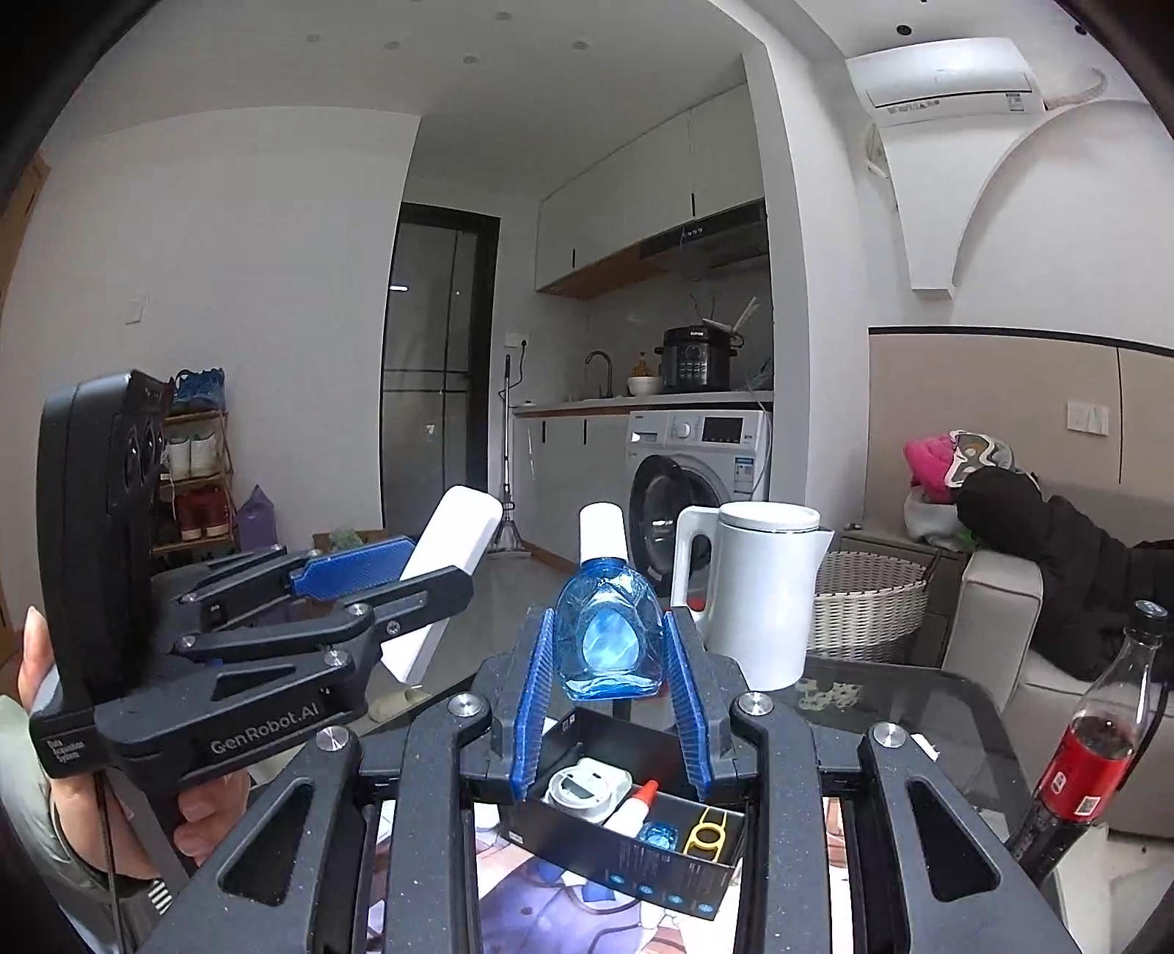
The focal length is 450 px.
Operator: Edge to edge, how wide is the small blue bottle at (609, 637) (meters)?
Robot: about 0.03 meters
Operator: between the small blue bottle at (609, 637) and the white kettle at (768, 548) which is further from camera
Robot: the white kettle
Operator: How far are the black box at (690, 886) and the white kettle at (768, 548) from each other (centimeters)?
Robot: about 37 centimeters
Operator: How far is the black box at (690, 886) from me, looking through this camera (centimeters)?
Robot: about 20 centimeters
